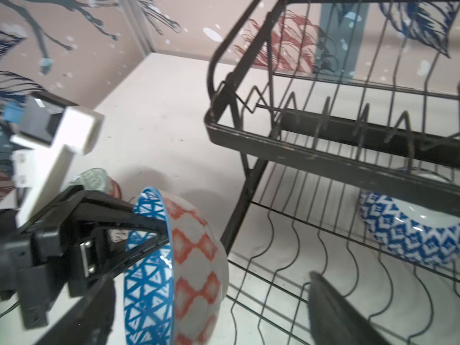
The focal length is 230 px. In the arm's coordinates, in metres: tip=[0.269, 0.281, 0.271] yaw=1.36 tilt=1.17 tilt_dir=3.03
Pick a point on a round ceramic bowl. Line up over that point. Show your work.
Round ceramic bowl: pixel (193, 264)
Where the gripper would land: (257, 335)
Offset right in the image ~ -0.016 m
Offset up in the image ~ 0.015 m
Image right, in the arm's axes = (cos(yaw), sin(yaw)) = (cos(1.36), sin(1.36)) = (0.209, 0.978)
Image up, in the arm's axes = (-sin(yaw), cos(yaw)) = (-0.978, 0.209)
Move = offset right * image right + offset up * image up = -0.016 * (0.209, 0.978) + 0.015 * (-0.978, 0.209) = (-0.018, -0.013) m
Goal = tip + move = (0.269, 0.281) + (-0.018, -0.013) = (0.251, 0.268) m
Length of the move = sqrt((-0.018)**2 + (-0.013)**2) = 0.022 m
Lined up to begin with (within 0.02 m)? 0.022 >= 0.02, so no
